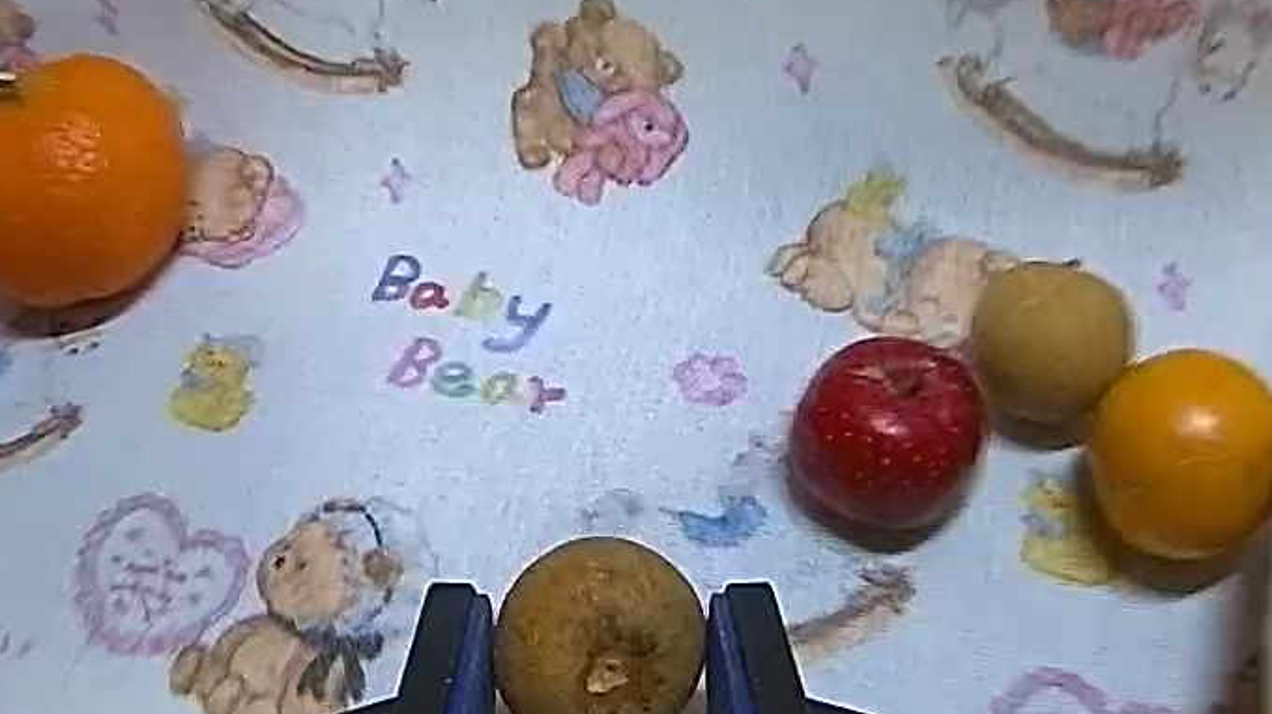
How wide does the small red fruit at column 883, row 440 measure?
Approximately 0.025 metres.
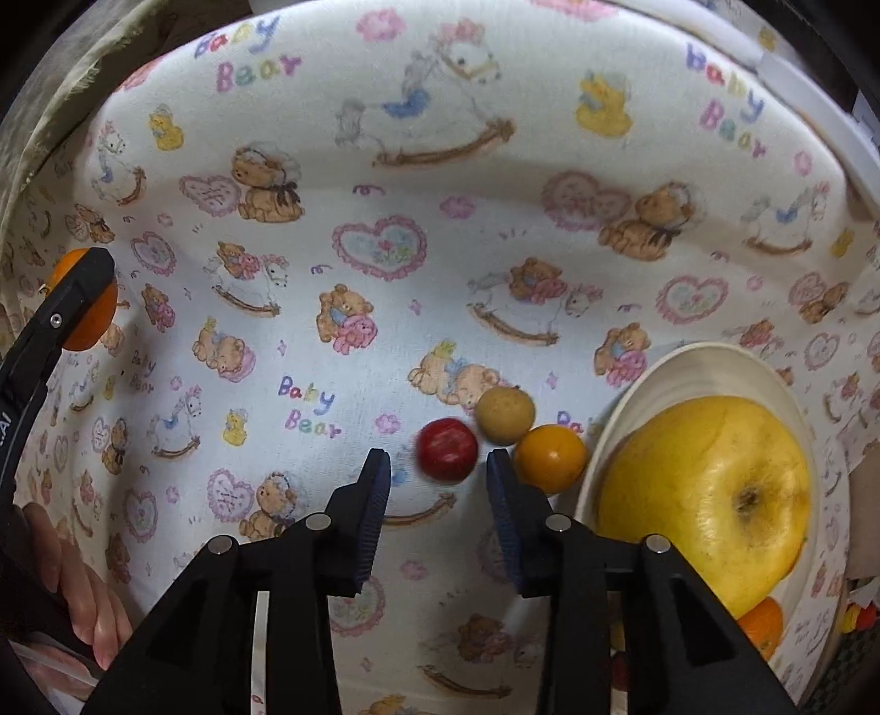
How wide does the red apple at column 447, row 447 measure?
Approximately 0.022 metres.
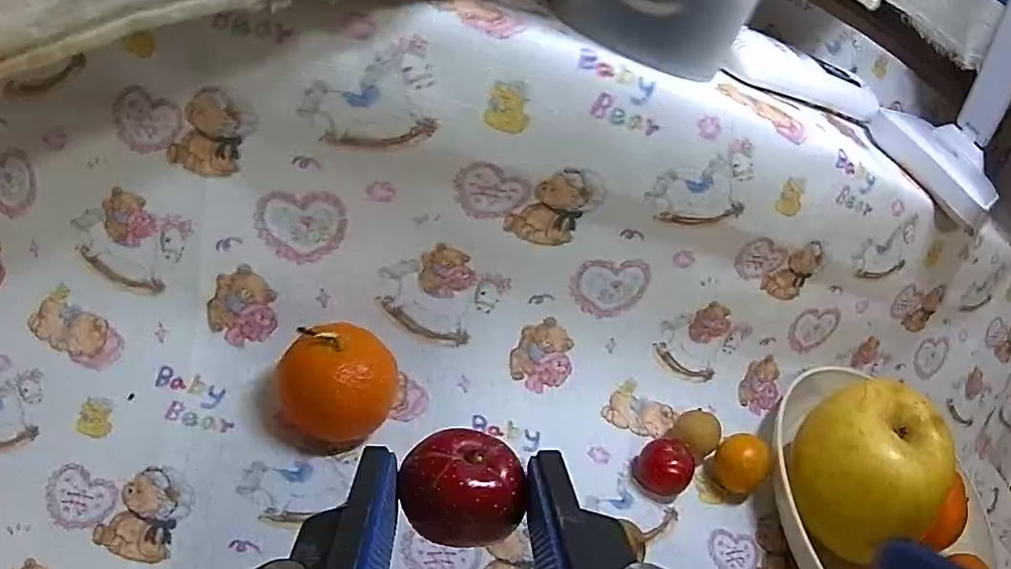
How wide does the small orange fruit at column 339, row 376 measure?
Approximately 0.043 metres.
